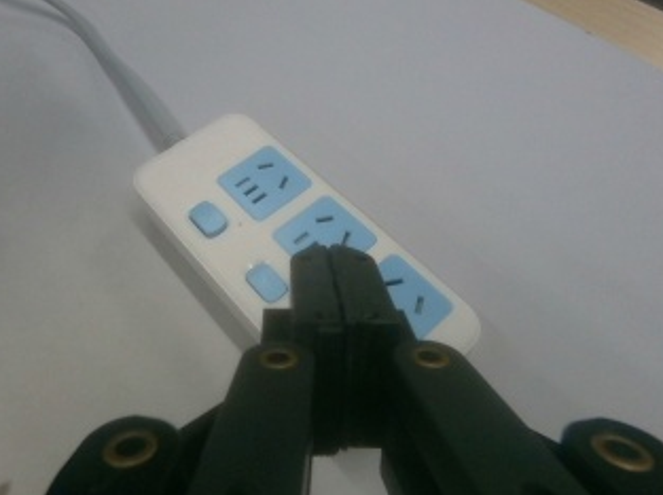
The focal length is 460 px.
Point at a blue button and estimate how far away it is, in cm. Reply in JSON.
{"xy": [263, 278], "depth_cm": 19.5}
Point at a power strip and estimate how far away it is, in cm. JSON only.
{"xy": [242, 204], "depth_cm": 21.4}
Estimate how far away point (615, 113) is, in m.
0.275
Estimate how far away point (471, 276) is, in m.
0.225
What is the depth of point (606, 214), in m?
0.240
